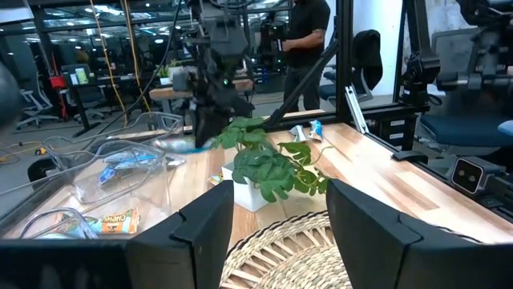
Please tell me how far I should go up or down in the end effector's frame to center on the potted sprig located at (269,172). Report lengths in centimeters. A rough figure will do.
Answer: down: 9
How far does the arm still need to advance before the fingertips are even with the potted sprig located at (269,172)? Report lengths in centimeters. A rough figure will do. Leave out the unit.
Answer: 21
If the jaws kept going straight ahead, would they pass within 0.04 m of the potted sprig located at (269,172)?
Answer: No.
